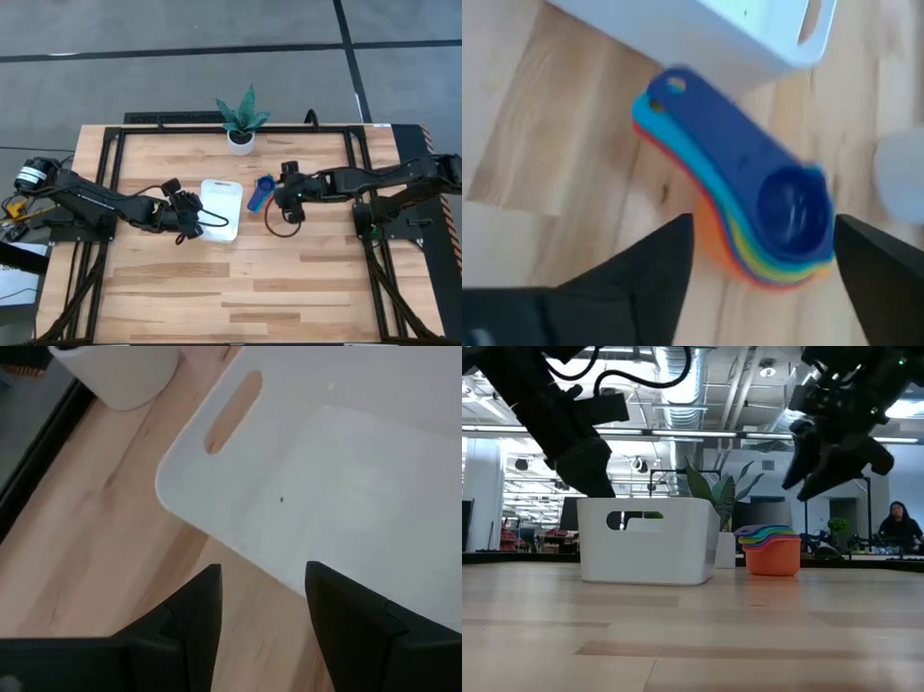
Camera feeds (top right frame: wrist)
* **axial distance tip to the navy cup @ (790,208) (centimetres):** 6
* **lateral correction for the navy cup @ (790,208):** right
